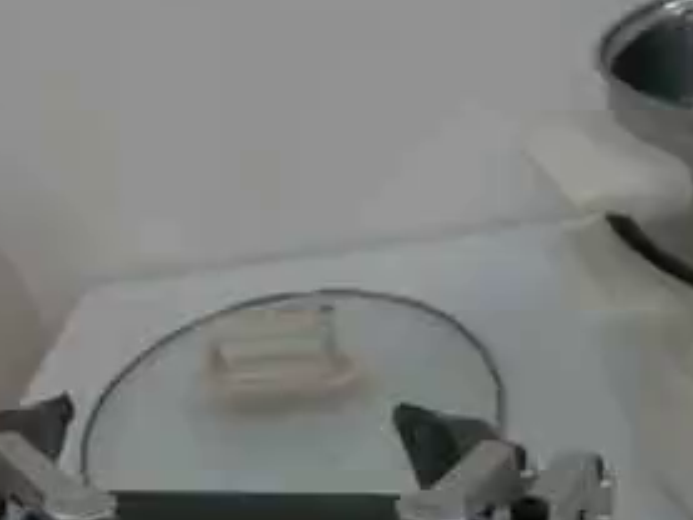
1. How far is the lid at column 288, row 388 from me, looking through this camera?
[1] 55.8 cm
[2] 106.6 cm
1
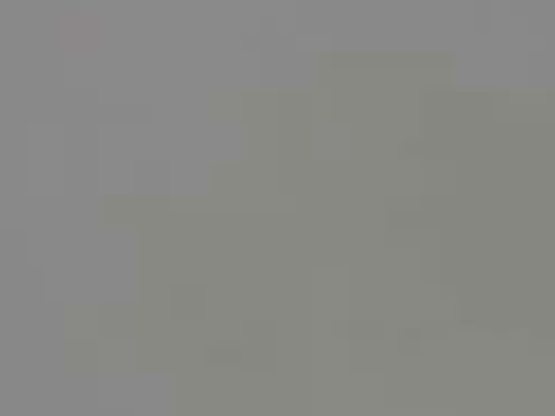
2. How far is the spot at pixel column 278, row 5 from me, looking through this camera?
[1] 62.4 cm
[2] 35.2 cm
1
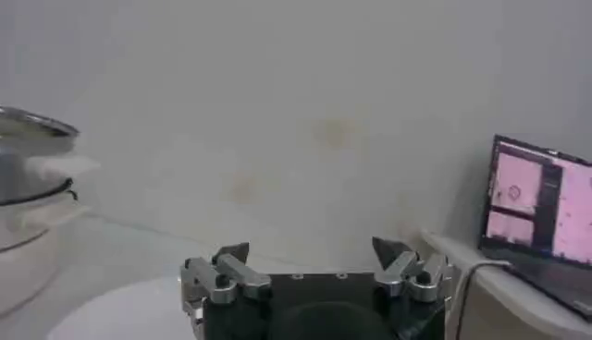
3. How far is the laptop at column 541, row 208 from me, looking through this camera?
[1] 215.2 cm
[2] 64.1 cm
[3] 143.7 cm
[4] 96.0 cm
2
